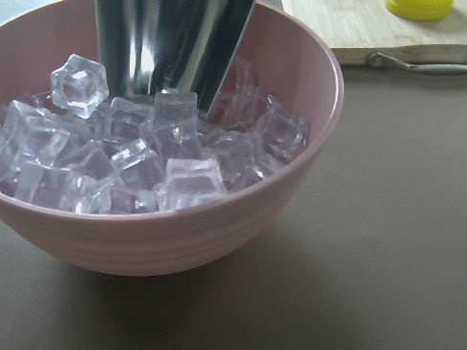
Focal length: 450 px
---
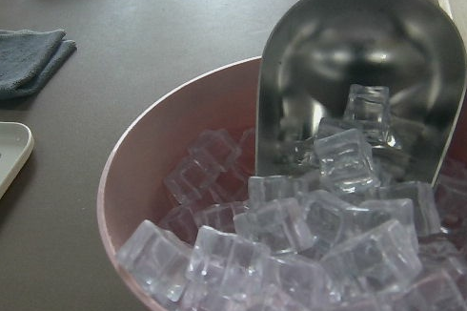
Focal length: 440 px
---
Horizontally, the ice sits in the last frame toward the right.
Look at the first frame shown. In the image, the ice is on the left.
